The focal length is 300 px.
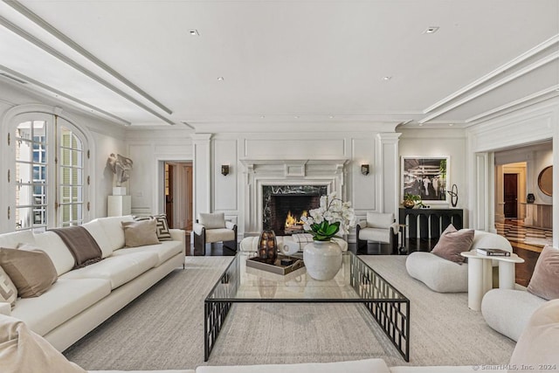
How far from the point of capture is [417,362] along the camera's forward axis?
201cm

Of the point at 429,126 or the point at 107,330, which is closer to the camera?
the point at 107,330

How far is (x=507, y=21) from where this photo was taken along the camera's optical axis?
248cm

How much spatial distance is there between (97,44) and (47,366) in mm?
3003

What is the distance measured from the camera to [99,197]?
5.92m

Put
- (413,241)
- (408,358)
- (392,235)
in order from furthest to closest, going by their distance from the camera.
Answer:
(413,241) → (392,235) → (408,358)

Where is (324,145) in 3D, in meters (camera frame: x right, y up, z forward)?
(0.95, 0.87, 6.34)

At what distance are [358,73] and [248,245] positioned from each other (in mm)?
2890

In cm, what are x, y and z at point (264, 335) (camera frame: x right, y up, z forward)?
(-12, -118, 237)

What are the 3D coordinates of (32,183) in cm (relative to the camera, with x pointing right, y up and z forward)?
(-362, 4, 438)

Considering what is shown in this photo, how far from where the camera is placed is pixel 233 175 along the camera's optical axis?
638cm

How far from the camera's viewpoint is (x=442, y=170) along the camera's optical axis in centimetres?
680

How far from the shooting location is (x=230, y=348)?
7.17 feet

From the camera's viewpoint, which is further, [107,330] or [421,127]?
[421,127]

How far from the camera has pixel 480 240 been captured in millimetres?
3227

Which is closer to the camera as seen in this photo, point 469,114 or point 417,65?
point 417,65

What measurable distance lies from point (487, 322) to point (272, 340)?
1762mm

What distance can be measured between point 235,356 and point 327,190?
462cm

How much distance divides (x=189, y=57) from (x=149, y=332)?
2.69 m

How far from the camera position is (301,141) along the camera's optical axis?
20.8 ft

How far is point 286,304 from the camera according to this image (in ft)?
9.75

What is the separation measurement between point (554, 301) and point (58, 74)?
15.5 ft

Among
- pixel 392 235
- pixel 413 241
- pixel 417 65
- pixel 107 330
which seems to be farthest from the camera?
pixel 413 241
